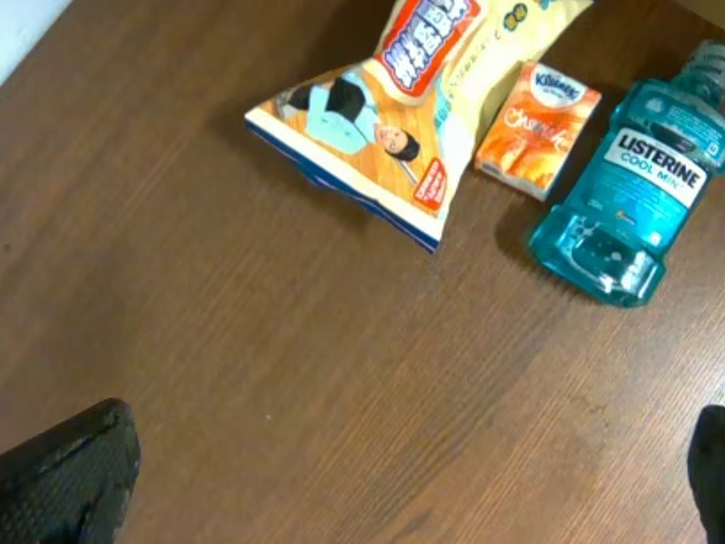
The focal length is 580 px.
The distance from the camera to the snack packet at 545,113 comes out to 364 mm.
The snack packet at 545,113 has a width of 49 mm.
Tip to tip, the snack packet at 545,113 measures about 78 mm.
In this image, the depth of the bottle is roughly 342 mm.
